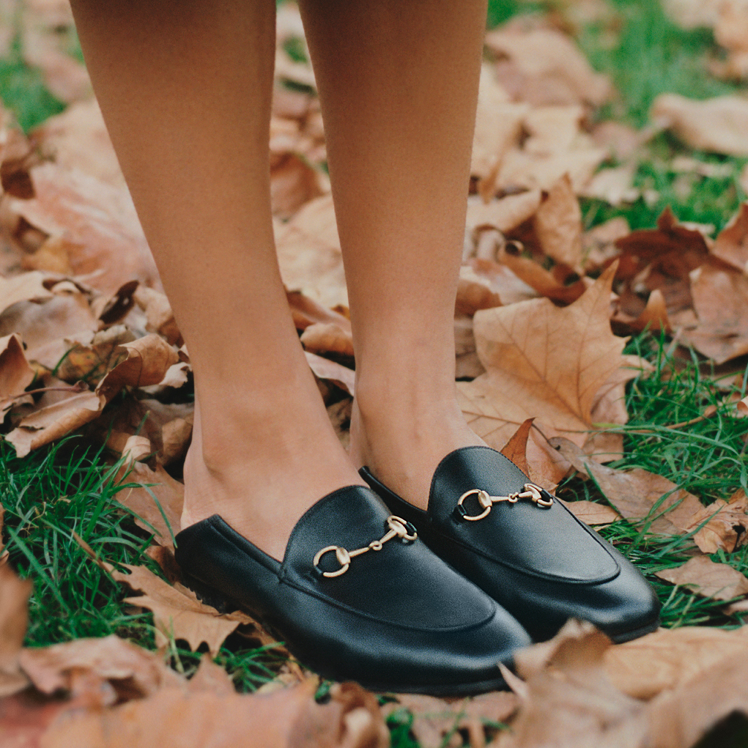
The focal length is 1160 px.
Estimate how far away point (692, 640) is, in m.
0.654
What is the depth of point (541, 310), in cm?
94.0
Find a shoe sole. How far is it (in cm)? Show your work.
Position in the image: (420, 689)
Edges: (182, 579), (508, 689)
Size in the image = √((508 − 182)² + (689 − 579)²) = 344 px
Real size ≈ 19.9 cm
Distance from the camera = focal length × real size ÷ size in the image = 1160 × 19.9 ÷ 344 = 67.1 cm
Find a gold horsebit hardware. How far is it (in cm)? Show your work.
Position in the image: (373, 545)
Edges: (316, 568), (412, 525)
Size in the image = √((412 − 316)² + (568 − 525)²) = 105 px
Real size ≈ 6.5 cm
Distance from the camera = focal length × real size ÷ size in the image = 1160 × 6.5 ÷ 105 = 71.8 cm
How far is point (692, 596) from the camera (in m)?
0.722
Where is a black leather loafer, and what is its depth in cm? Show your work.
Position in the image: (358, 600)
Edges: (179, 534), (511, 654)
Size in the image = √((511 − 179)² + (654 − 534)²) = 353 px
Real size ≈ 21.1 cm
Distance from the camera = focal length × real size ÷ size in the image = 1160 × 21.1 ÷ 353 = 69.3 cm
